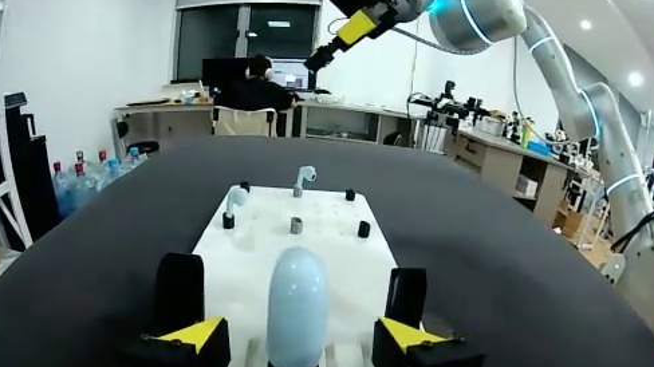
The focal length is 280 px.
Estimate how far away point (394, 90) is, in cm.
256.3
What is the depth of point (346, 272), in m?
0.200
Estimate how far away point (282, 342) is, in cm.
9.6
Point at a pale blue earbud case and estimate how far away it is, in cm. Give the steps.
Location: (296, 306)
Endpoints: (267, 309), (327, 311)
Size in the image = sqrt((327 - 267)**2 + (311 - 309)**2) = 60 px
Physical size ~ 2.2 cm
Distance = focal length * physical size / size in the image = 280 * 2.2 / 60 = 10.3 cm
